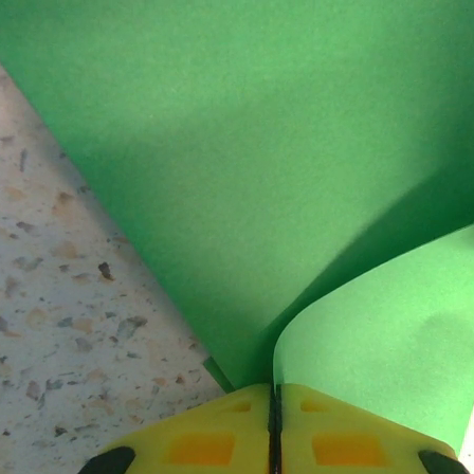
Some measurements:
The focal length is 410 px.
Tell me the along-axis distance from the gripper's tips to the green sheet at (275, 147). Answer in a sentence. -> Depth-wise, along the approach, the green sheet at (275, 147) lies in front of the fingers by 1.7 cm.
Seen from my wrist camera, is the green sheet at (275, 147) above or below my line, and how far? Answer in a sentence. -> From the hand camera's perspective, the green sheet at (275, 147) is offset from the gripper centerline by 5.4 cm up.
